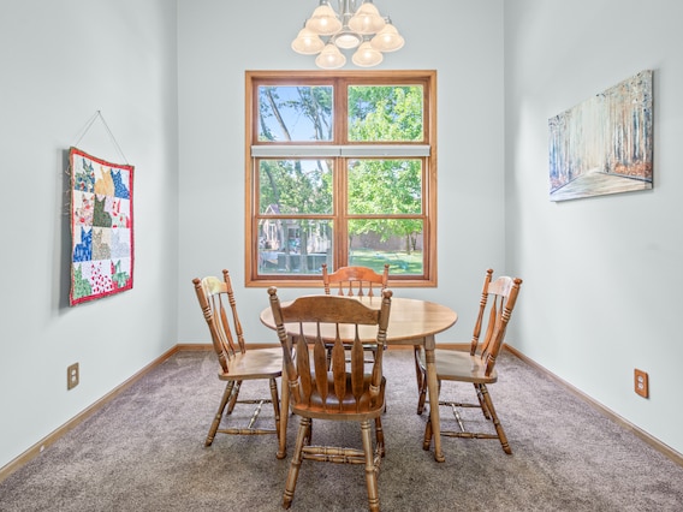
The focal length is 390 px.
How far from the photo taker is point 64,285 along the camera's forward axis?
6.88ft

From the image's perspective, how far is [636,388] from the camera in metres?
2.13

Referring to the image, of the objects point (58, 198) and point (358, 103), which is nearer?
point (58, 198)

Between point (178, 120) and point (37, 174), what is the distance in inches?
75.5

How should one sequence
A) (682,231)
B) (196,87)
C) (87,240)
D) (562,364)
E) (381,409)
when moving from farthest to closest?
(196,87), (562,364), (87,240), (682,231), (381,409)

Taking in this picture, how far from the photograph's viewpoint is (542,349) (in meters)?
3.09

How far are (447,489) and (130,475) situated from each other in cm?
139

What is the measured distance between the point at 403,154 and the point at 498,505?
2878 millimetres

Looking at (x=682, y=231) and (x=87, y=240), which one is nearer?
(x=682, y=231)

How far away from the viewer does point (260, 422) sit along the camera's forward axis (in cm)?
224

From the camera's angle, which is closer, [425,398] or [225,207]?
[425,398]

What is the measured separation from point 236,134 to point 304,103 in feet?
2.37

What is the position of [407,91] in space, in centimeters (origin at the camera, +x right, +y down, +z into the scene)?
(63, -157, 379)

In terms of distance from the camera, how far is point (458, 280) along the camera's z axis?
3.71m

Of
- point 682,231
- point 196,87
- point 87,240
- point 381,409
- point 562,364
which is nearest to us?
point 381,409

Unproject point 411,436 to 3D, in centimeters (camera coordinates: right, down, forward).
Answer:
(37, 95, 208)

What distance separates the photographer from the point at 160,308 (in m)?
3.31

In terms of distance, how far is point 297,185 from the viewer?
380 cm

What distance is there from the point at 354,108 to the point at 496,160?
142cm

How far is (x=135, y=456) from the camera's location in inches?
74.6

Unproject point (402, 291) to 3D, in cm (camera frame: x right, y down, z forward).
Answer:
(57, 33, 372)

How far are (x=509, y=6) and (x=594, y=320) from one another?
2.85 metres

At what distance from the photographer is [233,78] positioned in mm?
3640
